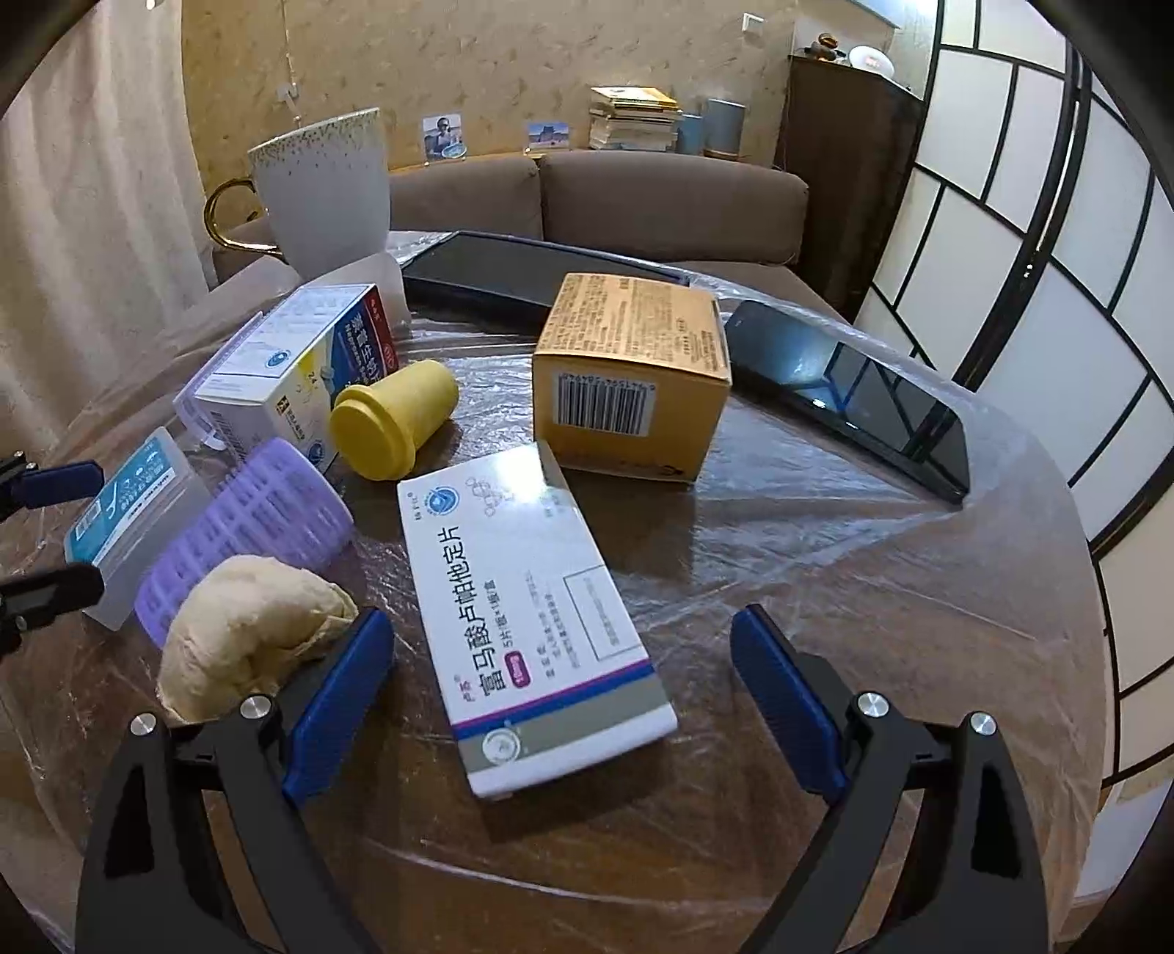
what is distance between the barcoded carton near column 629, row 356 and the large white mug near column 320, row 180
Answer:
220 mm
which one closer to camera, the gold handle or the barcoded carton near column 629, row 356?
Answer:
the barcoded carton
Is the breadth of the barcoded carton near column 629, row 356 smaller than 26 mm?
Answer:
no
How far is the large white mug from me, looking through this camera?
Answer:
182 mm
